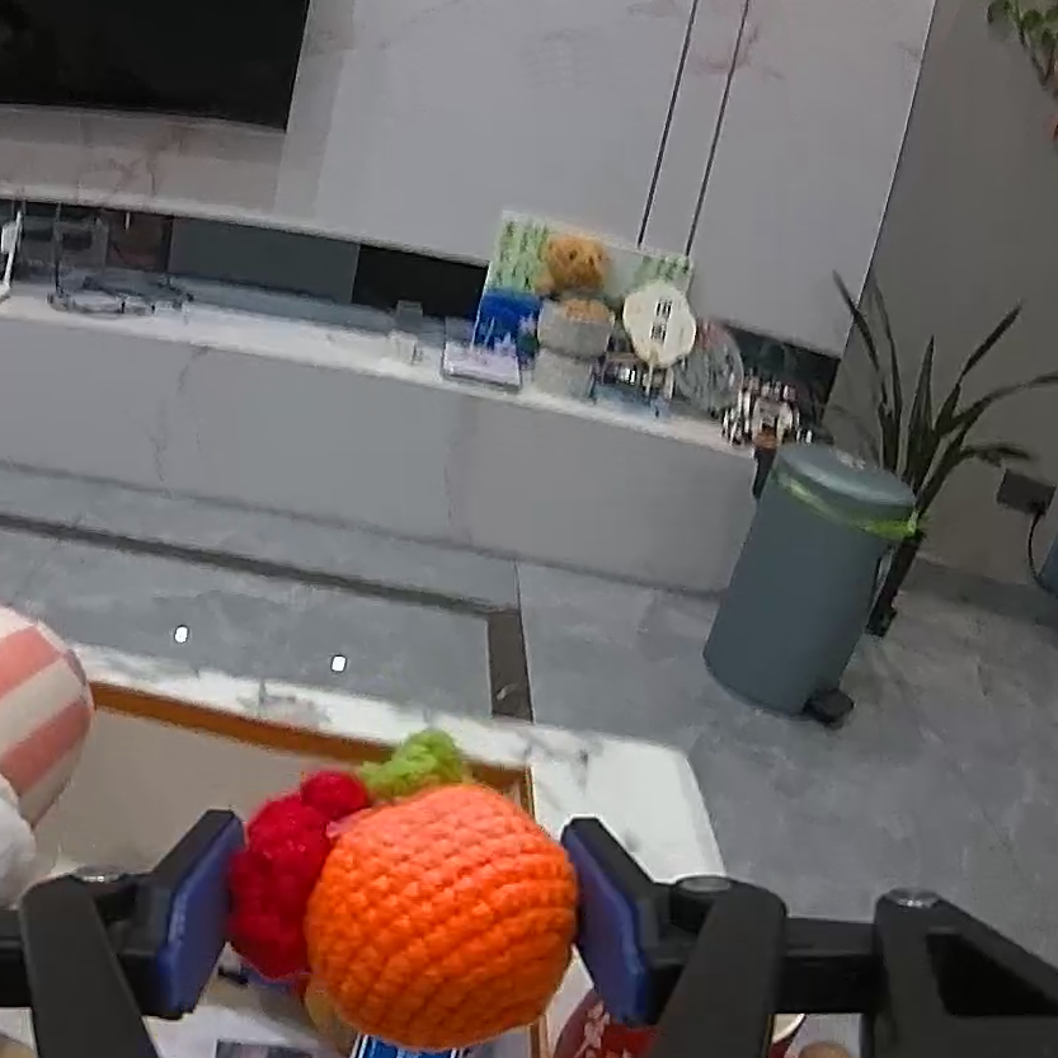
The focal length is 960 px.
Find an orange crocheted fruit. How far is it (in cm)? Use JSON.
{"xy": [438, 927], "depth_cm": 10.2}
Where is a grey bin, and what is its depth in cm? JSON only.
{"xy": [835, 515], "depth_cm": 129.4}
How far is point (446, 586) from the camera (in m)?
1.622
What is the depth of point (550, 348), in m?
1.683
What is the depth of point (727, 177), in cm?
160.3
